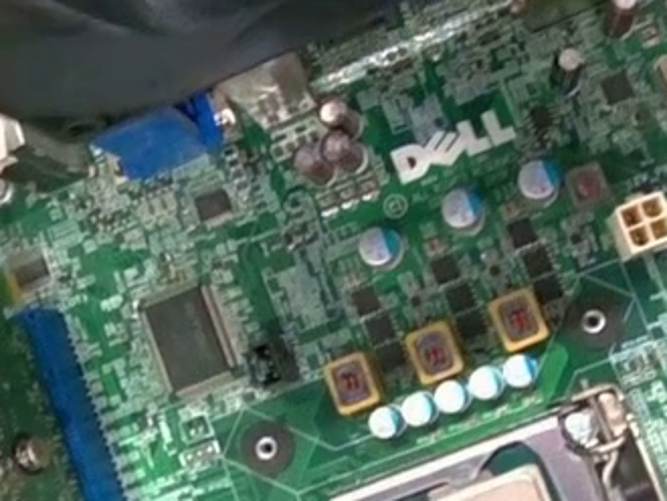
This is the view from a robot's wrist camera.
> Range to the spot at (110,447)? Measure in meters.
around 0.179 meters
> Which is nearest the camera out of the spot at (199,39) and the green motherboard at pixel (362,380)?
the spot at (199,39)
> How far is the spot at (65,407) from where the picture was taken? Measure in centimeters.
around 17.3 centimeters
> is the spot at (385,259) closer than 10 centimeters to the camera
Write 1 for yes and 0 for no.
0
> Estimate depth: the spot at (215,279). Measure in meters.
around 0.180 meters
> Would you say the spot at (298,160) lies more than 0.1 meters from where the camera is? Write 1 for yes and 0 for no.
1
